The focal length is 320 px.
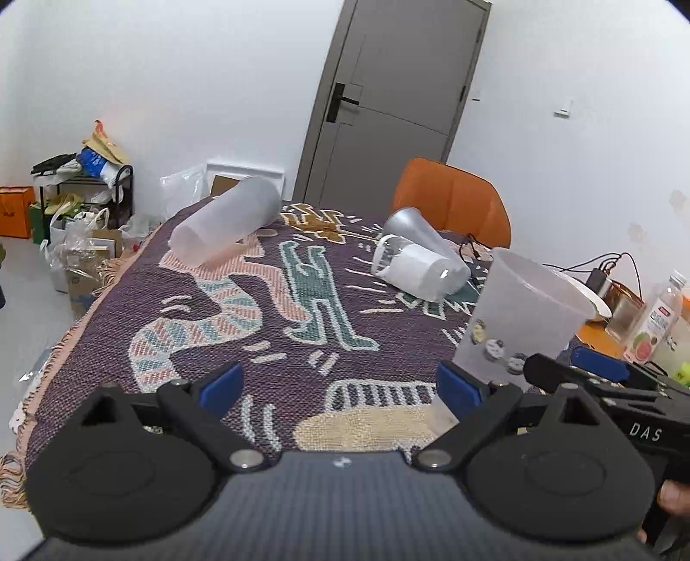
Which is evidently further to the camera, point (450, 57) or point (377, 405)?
point (450, 57)

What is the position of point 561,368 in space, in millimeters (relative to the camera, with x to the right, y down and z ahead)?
(123, 45, 147)

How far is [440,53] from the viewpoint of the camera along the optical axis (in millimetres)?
1490

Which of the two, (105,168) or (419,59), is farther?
(419,59)

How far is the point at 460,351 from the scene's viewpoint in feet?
0.724

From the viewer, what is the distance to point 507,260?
0.677 feet

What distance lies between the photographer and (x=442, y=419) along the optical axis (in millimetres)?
260

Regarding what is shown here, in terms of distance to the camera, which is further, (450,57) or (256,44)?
(450,57)

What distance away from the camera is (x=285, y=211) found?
1.973ft

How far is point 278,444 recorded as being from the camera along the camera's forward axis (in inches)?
7.99

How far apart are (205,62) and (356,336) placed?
1.772 metres

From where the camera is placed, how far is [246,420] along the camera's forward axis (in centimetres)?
21.1

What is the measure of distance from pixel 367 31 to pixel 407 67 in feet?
1.063

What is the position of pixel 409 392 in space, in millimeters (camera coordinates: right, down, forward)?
(62, 95, 283)

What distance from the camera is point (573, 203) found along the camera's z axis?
969mm

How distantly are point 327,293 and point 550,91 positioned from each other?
1.449 metres

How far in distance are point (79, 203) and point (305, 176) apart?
135.4 centimetres

